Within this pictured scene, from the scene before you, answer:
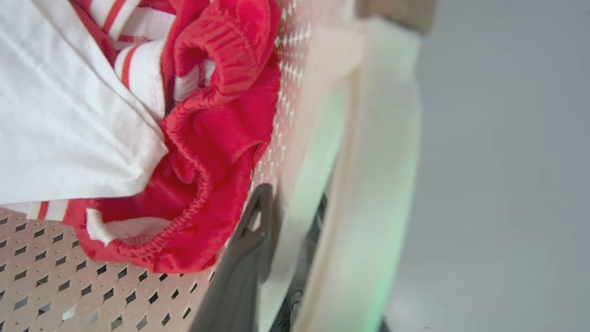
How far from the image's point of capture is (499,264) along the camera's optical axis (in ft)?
1.57

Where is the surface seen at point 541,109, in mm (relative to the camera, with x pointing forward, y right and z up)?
(395, 316, 72)

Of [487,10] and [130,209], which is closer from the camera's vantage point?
[130,209]

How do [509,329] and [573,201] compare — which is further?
[509,329]

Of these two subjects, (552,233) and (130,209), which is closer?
(130,209)

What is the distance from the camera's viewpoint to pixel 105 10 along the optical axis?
0.511 ft

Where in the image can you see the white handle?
(376, 171)

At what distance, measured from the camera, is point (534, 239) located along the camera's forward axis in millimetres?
463

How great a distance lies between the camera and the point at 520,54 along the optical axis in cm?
37.1

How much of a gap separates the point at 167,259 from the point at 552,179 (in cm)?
50.7

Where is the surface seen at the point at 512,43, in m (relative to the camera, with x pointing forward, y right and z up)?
(0.366, 0.257, 0.145)

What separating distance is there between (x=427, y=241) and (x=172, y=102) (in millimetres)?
432

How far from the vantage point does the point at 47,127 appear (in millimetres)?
144

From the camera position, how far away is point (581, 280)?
489mm

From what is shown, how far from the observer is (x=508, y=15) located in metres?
0.35

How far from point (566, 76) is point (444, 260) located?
29.6 cm

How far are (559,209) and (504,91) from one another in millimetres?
209

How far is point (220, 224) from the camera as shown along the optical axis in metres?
0.17
